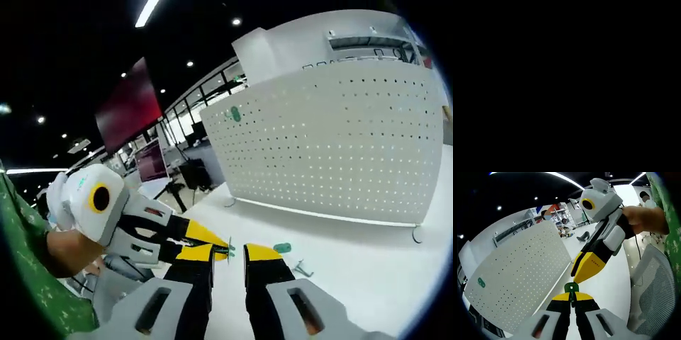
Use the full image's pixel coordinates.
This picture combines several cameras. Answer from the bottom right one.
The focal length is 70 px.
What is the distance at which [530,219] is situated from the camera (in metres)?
2.193

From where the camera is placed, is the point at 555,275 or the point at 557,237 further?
the point at 557,237

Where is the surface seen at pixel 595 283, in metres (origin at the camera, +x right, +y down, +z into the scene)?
(0.122, 0.125, 0.335)

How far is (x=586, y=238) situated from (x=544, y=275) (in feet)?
2.339

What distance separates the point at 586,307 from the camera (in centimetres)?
6.1

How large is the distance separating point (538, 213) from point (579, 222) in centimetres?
231.0

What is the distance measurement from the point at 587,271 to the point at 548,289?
14.73 inches

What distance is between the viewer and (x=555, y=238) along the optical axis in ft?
1.576

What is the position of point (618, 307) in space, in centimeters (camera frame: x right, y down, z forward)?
(17.4, 18.4, 18.4)

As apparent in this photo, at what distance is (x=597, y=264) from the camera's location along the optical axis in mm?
93

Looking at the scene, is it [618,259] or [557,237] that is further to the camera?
[557,237]

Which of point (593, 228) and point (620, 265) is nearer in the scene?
point (620, 265)

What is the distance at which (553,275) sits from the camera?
0.442 metres

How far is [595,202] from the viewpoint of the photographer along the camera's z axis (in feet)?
0.301

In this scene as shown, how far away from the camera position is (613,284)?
0.281 metres

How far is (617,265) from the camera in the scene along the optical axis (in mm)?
354

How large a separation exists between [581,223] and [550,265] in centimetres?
181.9

